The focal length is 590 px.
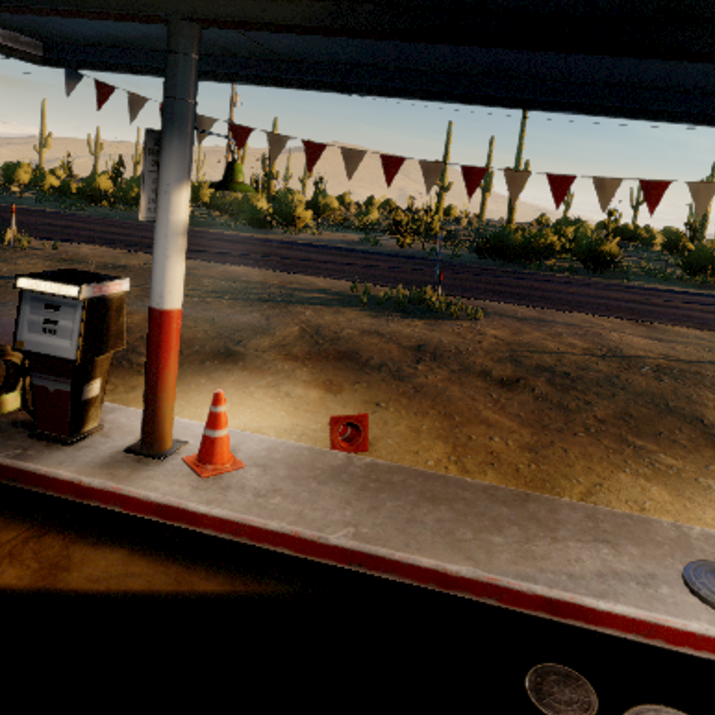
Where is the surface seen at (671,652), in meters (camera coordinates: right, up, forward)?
(2.16, -1.98, 4.18)

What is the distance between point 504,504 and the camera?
551cm

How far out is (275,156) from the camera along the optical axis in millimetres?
7302

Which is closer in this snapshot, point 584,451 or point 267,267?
point 584,451

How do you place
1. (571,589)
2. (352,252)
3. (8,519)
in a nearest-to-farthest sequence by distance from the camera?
(571,589) < (8,519) < (352,252)

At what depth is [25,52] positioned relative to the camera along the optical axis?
7648mm

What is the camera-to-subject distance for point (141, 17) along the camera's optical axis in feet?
16.4

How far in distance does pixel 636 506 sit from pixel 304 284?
10.8 m

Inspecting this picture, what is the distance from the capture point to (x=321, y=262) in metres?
19.5

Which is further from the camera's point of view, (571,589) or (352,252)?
(352,252)

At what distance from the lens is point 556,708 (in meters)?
3.71

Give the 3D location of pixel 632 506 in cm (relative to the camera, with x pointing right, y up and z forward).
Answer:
(282, -148, 606)

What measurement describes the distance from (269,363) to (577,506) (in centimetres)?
500

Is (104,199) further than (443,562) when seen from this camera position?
Yes

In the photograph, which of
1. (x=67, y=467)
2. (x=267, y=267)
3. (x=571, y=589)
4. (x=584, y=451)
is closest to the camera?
(x=571, y=589)

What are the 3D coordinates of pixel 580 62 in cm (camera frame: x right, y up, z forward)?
(213, 281, 512)

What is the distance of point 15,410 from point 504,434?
540cm

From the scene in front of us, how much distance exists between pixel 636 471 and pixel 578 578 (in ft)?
8.98

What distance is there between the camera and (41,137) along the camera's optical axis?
77.3m

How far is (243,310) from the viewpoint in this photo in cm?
1220

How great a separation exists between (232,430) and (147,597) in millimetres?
2320

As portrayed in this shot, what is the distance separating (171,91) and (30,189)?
4463 cm

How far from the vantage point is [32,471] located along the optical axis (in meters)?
5.52
